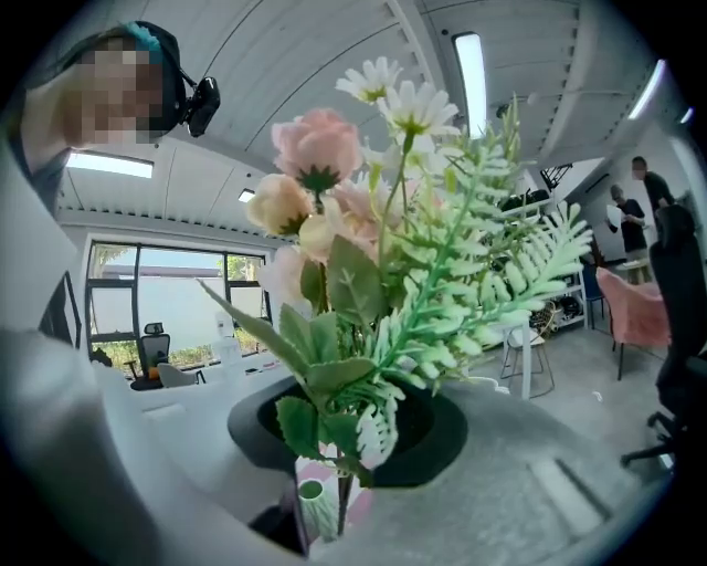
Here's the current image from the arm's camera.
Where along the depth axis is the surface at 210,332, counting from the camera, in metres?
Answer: Its depth is about 2.537 metres.
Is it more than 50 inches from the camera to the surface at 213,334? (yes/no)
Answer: yes
